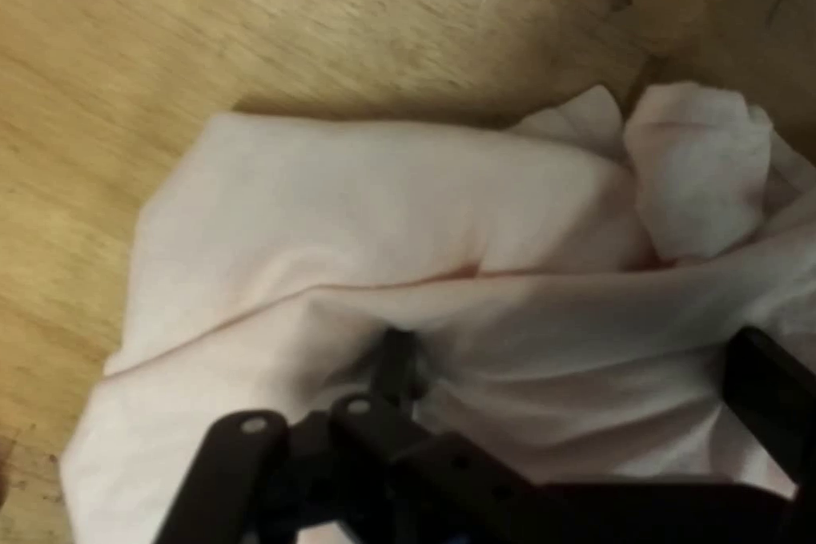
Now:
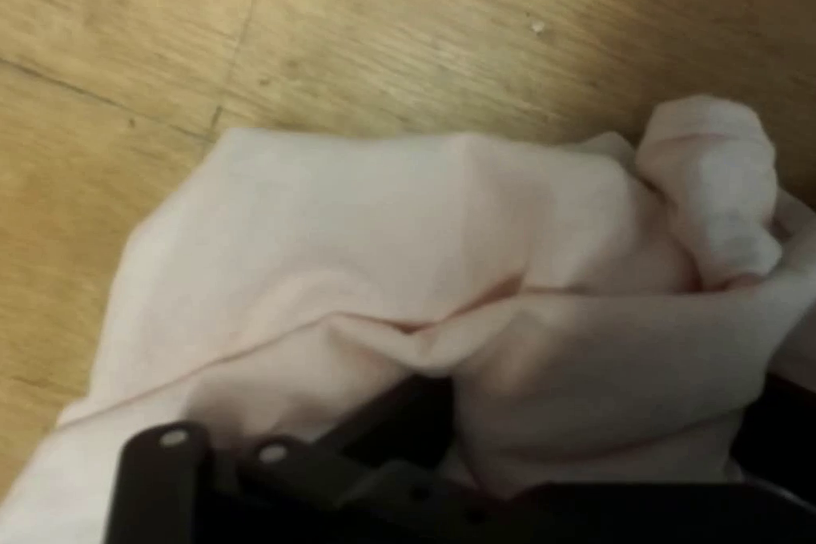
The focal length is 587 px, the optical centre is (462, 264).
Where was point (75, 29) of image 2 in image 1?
out of view
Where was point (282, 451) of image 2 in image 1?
on the gripper
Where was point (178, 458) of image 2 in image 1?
on the gripper
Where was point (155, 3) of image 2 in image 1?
out of view
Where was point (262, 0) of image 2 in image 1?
out of view
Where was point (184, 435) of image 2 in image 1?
on the gripper
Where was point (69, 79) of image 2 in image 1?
out of view
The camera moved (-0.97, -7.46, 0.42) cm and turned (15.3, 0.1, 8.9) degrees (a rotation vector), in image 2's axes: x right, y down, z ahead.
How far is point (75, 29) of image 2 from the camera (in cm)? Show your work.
In image 1: out of view, so can't triangulate
Depth ≈ 14.0 cm
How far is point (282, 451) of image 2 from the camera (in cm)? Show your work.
In image 1: it moves with the camera, so can't triangulate
Depth ≈ 10.2 cm
